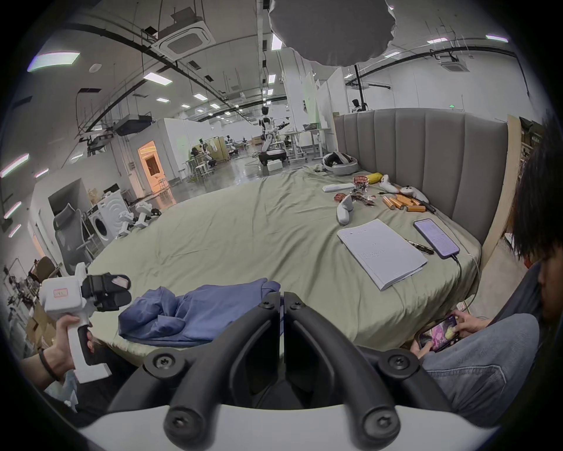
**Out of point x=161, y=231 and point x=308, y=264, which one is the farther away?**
point x=161, y=231

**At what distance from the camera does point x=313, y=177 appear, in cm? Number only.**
92.5

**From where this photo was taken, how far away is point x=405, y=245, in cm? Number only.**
34.4

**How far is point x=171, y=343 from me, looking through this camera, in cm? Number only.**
22.9

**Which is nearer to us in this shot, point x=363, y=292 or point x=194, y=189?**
point x=363, y=292

